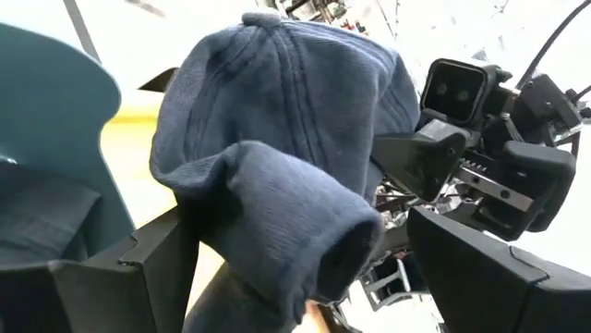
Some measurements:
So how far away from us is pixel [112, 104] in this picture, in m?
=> ~0.235 m
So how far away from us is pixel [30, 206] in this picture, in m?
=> ~0.211 m
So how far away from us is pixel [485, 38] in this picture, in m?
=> ~4.176 m
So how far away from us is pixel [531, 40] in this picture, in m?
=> ~3.715 m
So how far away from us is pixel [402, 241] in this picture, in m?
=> ~0.582 m
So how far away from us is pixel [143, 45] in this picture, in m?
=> ~1.945 m
